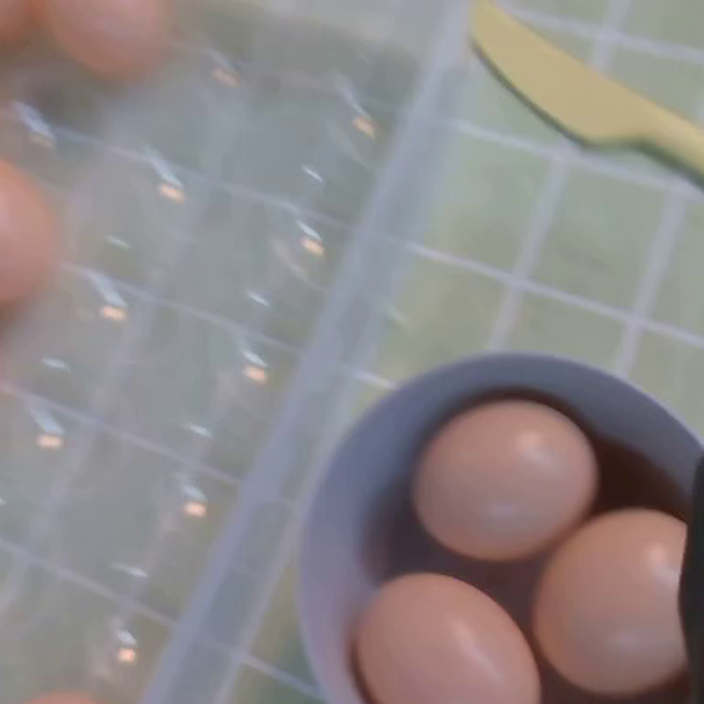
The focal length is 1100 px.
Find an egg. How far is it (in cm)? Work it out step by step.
Position in the image: (444, 659)
Endpoints: (355, 650), (530, 650)
Apparent size = 530 - 355 = 175 px
Real size ≈ 4.7 cm
Depth = focal length · real size / apparent size = 1100 · 4.7 / 175 = 29.5 cm
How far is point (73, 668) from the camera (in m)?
0.344
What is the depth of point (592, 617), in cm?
28.0
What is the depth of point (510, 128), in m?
0.382
